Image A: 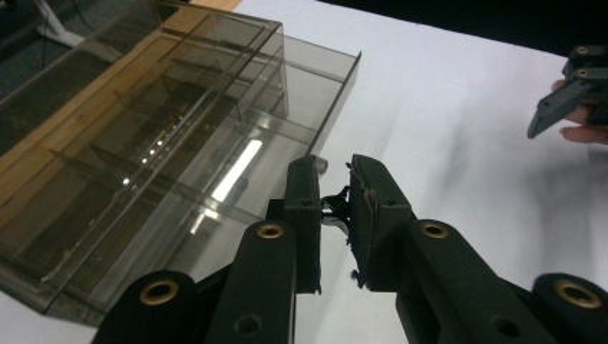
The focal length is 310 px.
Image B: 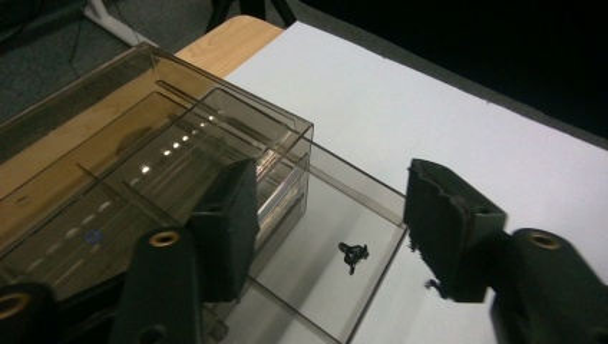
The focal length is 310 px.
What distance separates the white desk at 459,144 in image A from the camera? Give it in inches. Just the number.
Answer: 12.3
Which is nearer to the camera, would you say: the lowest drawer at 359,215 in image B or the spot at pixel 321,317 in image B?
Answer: spot at pixel 321,317 in image B
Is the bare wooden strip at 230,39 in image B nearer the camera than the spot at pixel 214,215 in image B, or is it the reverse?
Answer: spot at pixel 214,215 in image B
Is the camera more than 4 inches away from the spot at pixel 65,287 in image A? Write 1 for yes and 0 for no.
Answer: 1
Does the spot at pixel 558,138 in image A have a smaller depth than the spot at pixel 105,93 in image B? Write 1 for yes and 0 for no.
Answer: 0
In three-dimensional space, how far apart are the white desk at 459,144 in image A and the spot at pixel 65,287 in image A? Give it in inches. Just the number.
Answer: 12.9
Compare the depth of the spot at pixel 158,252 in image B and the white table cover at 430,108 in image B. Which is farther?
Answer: white table cover at 430,108 in image B
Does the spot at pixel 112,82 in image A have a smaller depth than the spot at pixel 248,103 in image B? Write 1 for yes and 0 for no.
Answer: 0
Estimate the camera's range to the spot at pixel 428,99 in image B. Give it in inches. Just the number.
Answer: 13.3
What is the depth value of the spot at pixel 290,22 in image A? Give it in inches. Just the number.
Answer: 17.0
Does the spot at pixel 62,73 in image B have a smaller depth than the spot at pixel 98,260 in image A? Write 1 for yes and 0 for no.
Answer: 0
